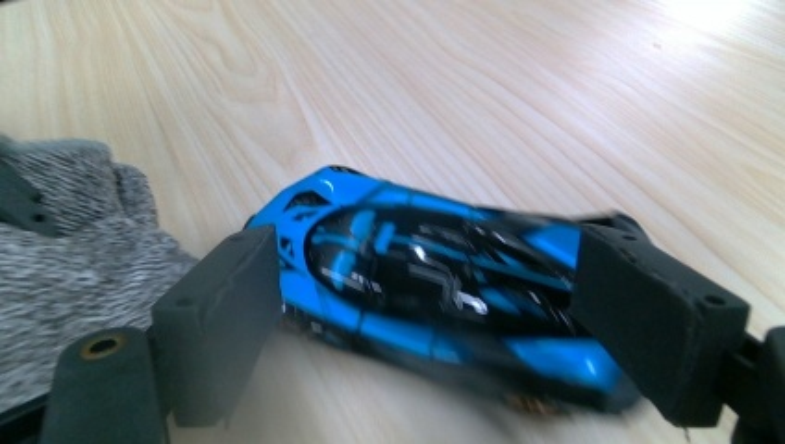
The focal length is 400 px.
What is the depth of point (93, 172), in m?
0.143
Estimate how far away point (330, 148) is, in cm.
20.9
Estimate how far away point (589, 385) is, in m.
0.111
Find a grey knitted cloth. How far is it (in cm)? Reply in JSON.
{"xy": [86, 278], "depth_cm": 12.1}
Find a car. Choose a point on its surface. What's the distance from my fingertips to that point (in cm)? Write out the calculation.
Where the fingertips would meet: pixel (423, 245), depth ≈ 11.2 cm
Car: pixel (426, 278), depth ≈ 13.1 cm
Forward = object depth - fingertip depth = 13.1 - 11.2 = 1.9 cm
Right of the fingertips ≈ 0.2 cm
Down from the fingertips ≈ 1.2 cm
Distance = √(forward² + right² + down²) = √(1.9² + 0.2² + 1.2²) = 2.3 cm
